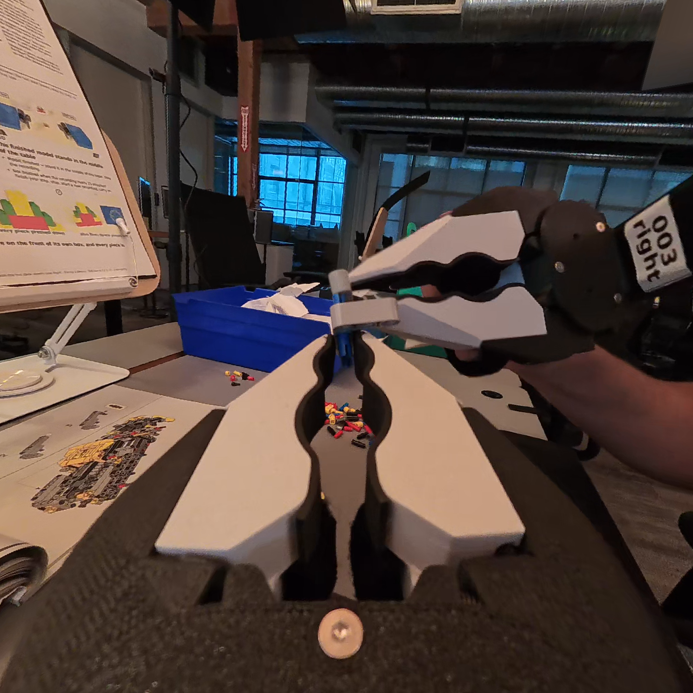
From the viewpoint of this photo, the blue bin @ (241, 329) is 0.600 m away.
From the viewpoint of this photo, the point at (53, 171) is 0.450 m away.
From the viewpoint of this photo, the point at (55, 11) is 3.565 m away.
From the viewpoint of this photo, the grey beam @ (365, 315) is 0.127 m away.
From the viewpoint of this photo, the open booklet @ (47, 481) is 0.303 m away.
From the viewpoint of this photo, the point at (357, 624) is 0.049 m away.
